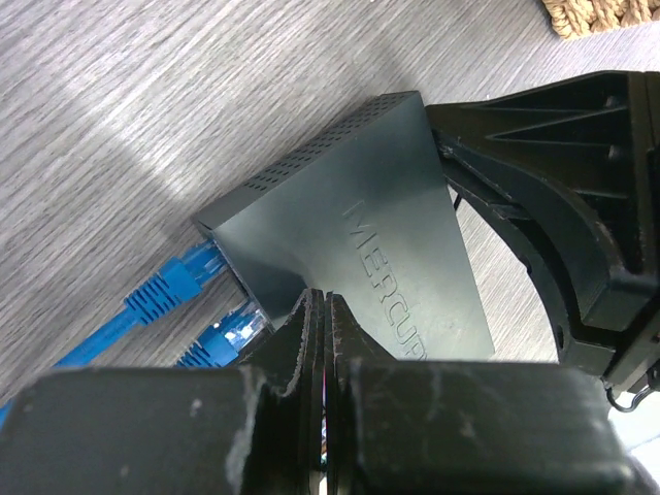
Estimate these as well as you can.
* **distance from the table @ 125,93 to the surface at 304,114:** 7 centimetres
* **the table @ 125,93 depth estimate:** 13 centimetres
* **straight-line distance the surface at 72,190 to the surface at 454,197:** 18 centimetres
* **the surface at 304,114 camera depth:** 16 centimetres
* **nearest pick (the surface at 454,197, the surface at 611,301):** The surface at 611,301
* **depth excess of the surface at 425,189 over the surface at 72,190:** 5 centimetres
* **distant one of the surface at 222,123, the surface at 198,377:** The surface at 222,123
